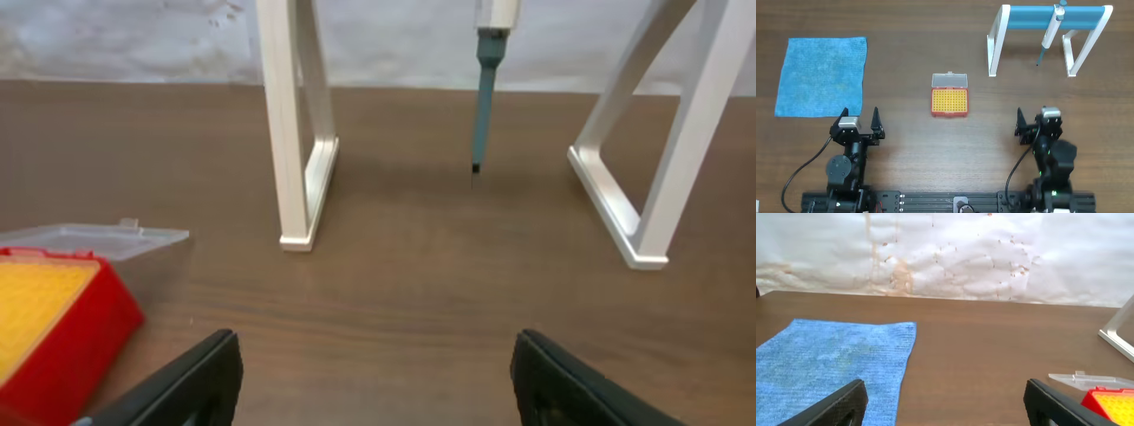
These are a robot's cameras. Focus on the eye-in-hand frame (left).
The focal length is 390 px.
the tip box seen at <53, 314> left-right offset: left by 18.5 centimetres
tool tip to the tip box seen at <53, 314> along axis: 8.9 centimetres
